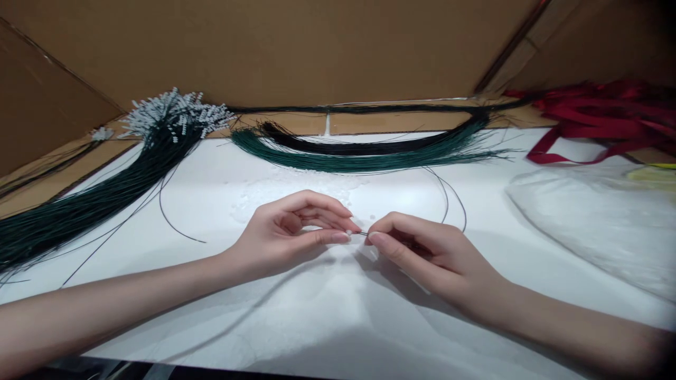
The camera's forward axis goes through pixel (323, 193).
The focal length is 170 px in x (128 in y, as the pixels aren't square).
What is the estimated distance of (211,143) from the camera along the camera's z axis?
354 mm

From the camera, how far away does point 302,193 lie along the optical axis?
0.454 ft

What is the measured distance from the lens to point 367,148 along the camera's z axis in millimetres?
289

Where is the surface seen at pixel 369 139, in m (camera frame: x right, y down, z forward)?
(0.088, -0.138, 0.318)

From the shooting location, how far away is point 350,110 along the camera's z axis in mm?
398

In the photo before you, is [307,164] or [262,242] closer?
[262,242]

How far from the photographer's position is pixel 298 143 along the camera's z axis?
0.32m

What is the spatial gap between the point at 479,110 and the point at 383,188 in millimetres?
342

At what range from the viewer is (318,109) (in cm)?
41.2

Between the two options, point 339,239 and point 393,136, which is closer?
point 339,239

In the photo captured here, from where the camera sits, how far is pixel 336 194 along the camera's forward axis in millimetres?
237

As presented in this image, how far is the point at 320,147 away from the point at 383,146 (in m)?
0.11

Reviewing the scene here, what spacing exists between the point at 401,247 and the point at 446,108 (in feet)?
1.43

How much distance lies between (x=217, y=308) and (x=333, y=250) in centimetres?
12.9

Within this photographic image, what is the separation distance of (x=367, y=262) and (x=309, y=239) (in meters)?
0.08

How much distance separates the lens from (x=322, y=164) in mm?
270

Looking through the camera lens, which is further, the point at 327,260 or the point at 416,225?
the point at 327,260

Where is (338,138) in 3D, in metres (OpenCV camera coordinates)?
(0.030, -0.142, 0.324)

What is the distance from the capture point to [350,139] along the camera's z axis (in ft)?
1.05

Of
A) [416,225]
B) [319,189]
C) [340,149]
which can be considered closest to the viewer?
[416,225]

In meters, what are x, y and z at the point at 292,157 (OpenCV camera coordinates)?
(-0.052, -0.081, 0.283)

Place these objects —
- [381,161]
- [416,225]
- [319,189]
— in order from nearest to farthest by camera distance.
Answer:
[416,225] → [319,189] → [381,161]

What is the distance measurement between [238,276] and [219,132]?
399 mm
